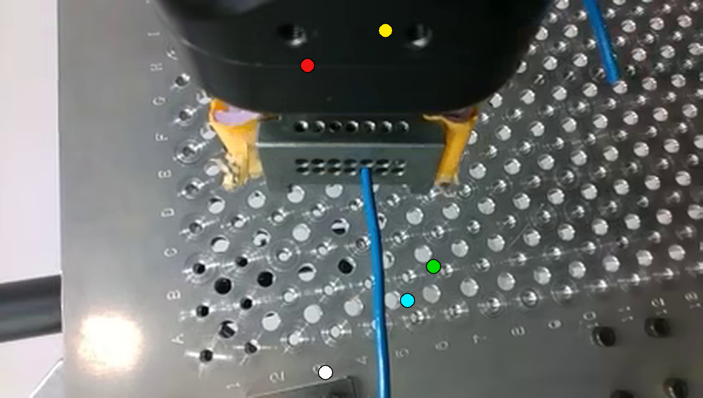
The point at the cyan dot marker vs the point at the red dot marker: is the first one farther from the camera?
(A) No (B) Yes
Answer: B
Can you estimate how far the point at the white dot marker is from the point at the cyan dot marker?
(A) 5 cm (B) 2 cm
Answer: A
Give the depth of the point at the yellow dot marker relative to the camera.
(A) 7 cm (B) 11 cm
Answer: A
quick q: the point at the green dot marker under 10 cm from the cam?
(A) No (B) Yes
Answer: A
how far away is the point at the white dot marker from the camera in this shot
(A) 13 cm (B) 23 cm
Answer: B
